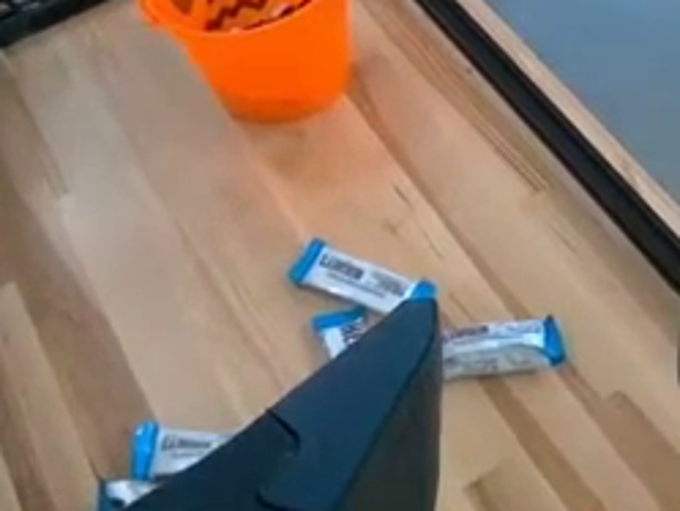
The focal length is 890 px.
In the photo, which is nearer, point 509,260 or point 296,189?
point 509,260

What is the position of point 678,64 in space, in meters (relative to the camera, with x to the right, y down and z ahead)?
(0.691, -0.390, 1.705)

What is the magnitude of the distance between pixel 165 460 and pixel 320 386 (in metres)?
0.494

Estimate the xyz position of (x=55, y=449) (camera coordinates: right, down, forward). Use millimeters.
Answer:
(-169, 116, 587)

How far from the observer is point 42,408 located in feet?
1.976

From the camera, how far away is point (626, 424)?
20.55 inches

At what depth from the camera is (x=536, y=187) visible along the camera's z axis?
2.013 feet

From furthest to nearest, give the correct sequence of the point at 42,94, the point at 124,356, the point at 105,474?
the point at 42,94, the point at 124,356, the point at 105,474

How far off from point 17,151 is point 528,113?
1.269 ft

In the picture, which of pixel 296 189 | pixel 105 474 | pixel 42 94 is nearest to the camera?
pixel 105 474

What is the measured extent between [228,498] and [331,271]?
21.15 inches

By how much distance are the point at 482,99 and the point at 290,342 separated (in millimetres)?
232

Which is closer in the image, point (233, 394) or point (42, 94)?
point (233, 394)

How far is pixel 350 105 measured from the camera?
681 mm

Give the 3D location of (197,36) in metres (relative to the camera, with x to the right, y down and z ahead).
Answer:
(-0.089, -0.142, 0.585)

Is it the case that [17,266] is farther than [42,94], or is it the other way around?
[42,94]

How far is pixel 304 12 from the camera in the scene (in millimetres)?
580

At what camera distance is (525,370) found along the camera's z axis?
550 mm

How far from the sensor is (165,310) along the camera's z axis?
622 mm

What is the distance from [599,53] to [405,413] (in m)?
1.809

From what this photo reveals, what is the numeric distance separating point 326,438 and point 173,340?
1.799 ft

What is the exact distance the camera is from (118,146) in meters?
0.699

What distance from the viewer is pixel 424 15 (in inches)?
28.08
